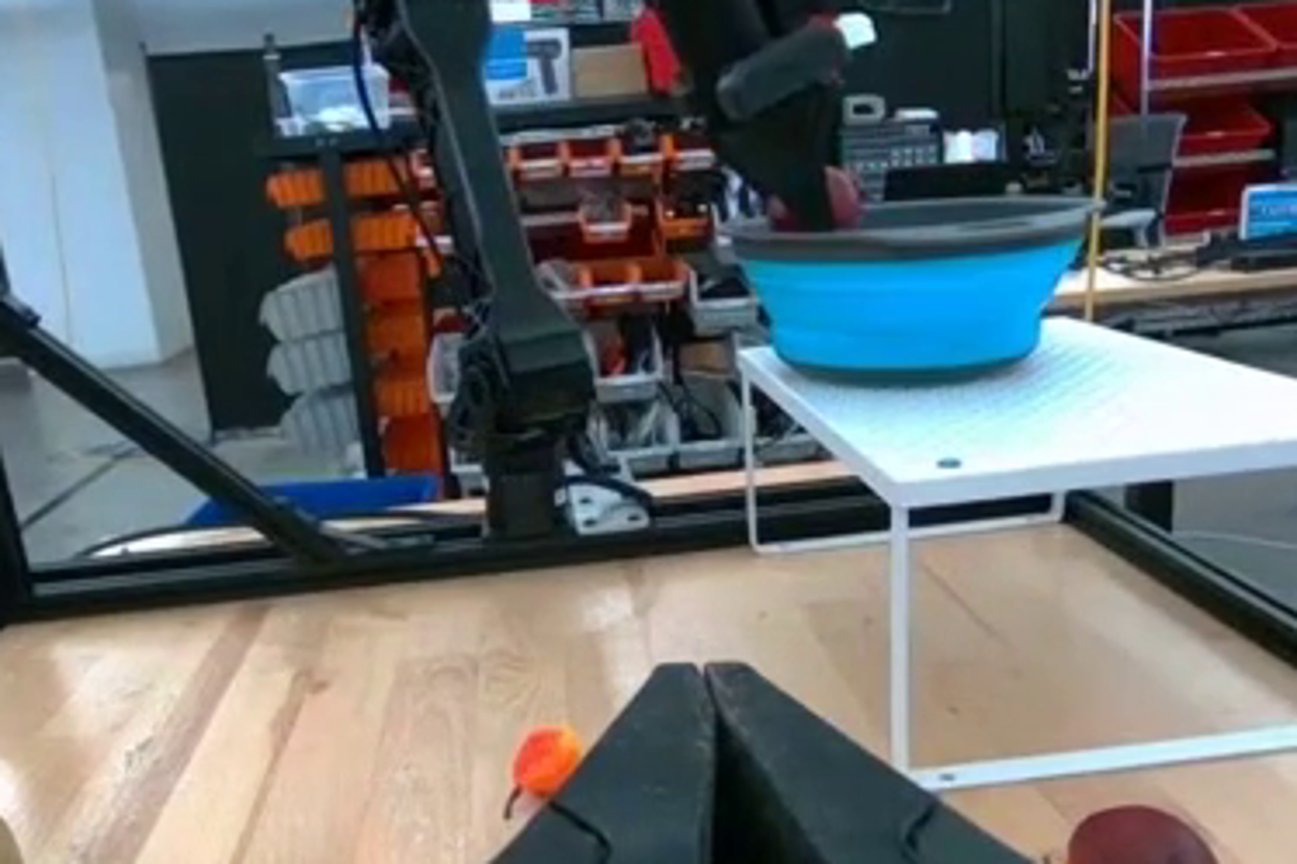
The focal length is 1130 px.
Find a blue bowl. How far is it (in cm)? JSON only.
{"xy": [910, 296], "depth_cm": 53.2}
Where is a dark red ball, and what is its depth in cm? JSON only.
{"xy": [1142, 858], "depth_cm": 35.1}
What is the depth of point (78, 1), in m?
4.726
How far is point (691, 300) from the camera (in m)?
2.276
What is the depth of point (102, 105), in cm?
486.0
